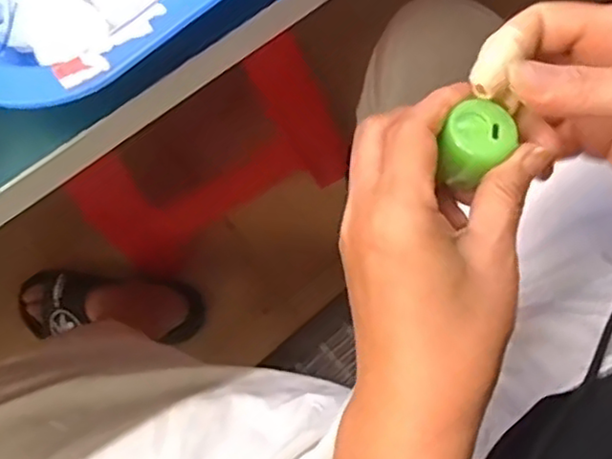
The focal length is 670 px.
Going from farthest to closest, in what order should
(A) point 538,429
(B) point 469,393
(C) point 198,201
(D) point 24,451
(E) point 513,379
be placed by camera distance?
(C) point 198,201 > (D) point 24,451 > (E) point 513,379 > (A) point 538,429 > (B) point 469,393

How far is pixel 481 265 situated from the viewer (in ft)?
0.816

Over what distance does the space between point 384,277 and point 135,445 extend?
0.961 ft

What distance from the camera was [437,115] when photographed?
264 mm

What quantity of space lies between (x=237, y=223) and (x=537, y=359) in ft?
2.228

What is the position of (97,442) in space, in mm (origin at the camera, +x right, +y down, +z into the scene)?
(-140, 143, 482)

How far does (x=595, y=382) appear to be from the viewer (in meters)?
0.330

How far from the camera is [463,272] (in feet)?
0.788

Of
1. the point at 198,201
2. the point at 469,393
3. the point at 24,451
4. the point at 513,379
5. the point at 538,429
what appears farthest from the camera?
the point at 198,201

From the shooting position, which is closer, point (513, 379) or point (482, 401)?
point (482, 401)

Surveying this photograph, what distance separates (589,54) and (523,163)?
0.184 ft

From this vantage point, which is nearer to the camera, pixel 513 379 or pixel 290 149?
pixel 513 379

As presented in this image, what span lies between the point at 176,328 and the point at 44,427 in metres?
0.465

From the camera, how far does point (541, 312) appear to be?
39.9cm

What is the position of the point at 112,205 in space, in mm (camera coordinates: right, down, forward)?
(-252, -34, 911)

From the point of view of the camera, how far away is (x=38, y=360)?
574 millimetres

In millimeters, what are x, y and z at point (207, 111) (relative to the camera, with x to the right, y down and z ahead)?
(-136, -167, 943)

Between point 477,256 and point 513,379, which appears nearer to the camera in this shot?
point 477,256

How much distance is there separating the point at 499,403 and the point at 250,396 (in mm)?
196

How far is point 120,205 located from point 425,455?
746 millimetres

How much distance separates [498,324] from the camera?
242 mm

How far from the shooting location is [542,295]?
0.410 m

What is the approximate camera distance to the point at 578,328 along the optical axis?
0.375 meters
